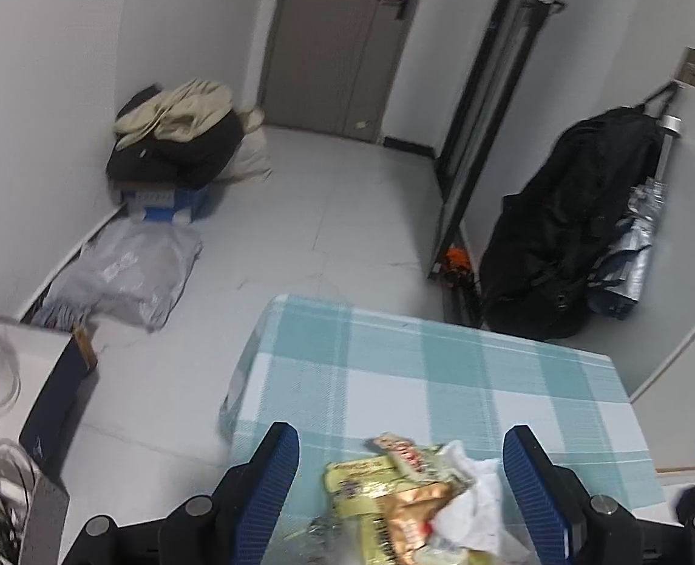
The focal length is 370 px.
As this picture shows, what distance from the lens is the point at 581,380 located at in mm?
370

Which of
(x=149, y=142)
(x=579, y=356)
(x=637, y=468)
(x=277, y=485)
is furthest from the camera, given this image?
(x=149, y=142)

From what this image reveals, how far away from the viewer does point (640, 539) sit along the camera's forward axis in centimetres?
4.4

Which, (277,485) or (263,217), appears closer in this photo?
(277,485)

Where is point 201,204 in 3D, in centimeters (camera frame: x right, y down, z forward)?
(-56.2, -30.9, 134.1)

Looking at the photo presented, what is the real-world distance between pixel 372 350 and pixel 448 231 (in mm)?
821

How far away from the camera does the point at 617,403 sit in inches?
13.74

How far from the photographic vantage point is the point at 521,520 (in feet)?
0.760

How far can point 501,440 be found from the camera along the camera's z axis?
29.4 cm

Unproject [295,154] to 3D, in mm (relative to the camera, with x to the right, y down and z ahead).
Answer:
(-290, -695, 1942)

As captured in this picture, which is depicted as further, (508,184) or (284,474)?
(508,184)

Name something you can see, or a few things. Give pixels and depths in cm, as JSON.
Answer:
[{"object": "black bag", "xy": [569, 227], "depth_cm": 47.4}, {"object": "teal-and-white checked cloth", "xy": [448, 373], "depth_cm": 34.7}, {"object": "red-printed wrapper", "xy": [405, 452], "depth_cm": 24.5}, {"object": "plastic bag", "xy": [125, 270], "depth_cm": 80.6}, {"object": "copper foil wrapper", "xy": [416, 500], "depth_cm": 22.6}, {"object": "crumpled white tissue", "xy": [484, 500], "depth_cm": 20.9}]

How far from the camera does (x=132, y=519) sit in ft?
1.629

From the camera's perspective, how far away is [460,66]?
1.987 metres

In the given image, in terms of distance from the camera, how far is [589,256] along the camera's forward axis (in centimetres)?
47.3

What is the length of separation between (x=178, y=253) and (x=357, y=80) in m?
1.770

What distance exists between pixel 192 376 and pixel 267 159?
110.0 cm

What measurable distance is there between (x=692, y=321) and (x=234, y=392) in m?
0.628
